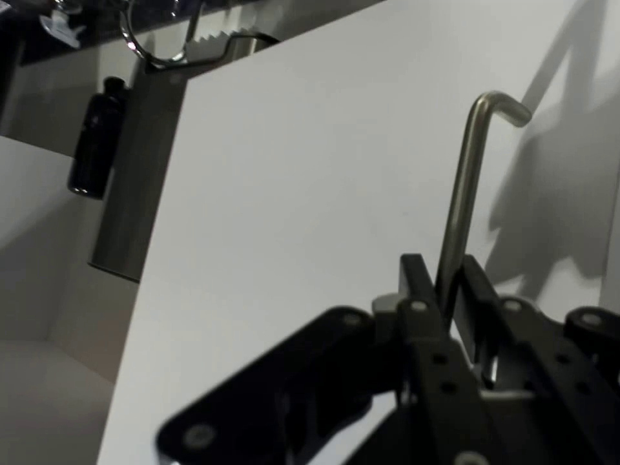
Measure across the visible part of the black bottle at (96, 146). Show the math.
Actual span ≈ 31.0 cm
Edges: (84, 195), (114, 77)
Span in pixels = √((114 − 84)² + (195 − 77)²) = 122 px
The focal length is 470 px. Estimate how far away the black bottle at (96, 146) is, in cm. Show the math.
Depth = focal length × actual span / span in pixels = 470 × 31.0 / 122 = 119.4 cm
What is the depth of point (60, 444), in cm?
68.8
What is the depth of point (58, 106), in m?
1.592
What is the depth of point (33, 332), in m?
1.246
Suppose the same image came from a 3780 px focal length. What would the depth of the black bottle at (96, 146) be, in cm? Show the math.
Depth = focal length × actual span / span in pixels = 3780 × 31.0 / 122 = 960.5 cm
